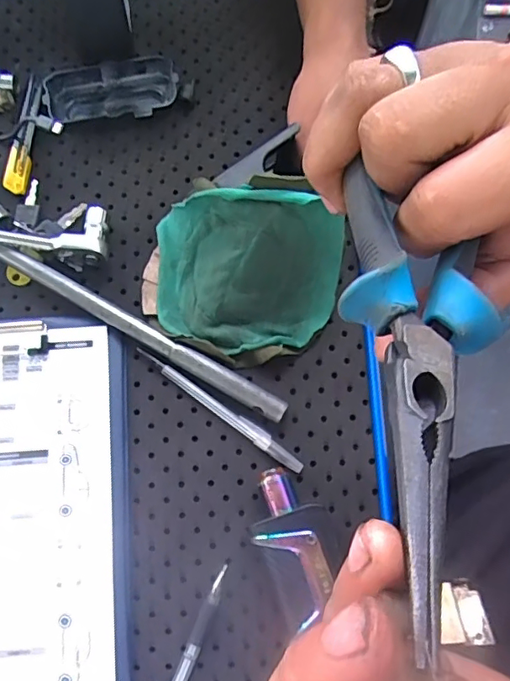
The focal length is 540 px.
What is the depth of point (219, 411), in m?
0.40
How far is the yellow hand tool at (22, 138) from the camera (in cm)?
46.4
